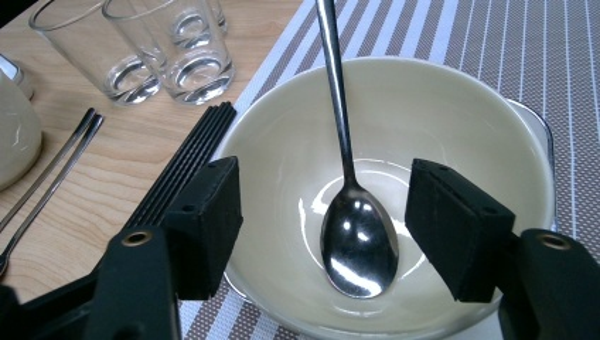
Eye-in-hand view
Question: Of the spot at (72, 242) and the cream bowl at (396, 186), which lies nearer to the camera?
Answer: cream bowl at (396, 186)

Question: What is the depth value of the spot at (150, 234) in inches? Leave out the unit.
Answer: 3

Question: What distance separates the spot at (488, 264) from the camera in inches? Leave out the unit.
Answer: 3

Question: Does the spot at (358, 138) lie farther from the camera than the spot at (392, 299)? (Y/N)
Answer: Y

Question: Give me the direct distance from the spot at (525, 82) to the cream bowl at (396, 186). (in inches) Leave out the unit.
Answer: 5

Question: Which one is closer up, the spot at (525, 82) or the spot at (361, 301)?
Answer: spot at (361, 301)

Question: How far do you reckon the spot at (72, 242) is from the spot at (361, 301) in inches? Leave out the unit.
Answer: 8

